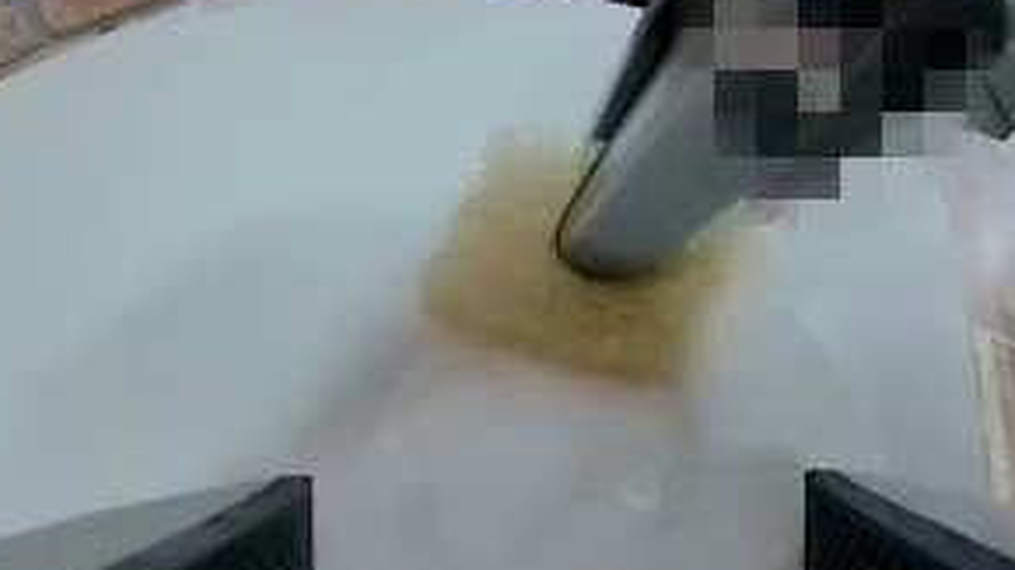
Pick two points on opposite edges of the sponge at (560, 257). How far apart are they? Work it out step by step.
True size ≈ 8.0 cm
Edges: (461, 210), (707, 328)
Size in pixels = √((707 − 461)² + (328 − 210)²) = 273 px
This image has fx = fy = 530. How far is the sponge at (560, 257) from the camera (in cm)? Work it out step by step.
Distance = focal length × true size / size in pixels = 530 × 8.0 / 273 = 15.5 cm
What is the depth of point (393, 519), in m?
0.107
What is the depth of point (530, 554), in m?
0.104
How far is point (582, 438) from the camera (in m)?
0.128
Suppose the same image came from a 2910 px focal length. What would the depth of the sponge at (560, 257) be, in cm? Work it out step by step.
Distance = focal length × true size / size in pixels = 2910 × 8.0 / 273 = 85.3 cm
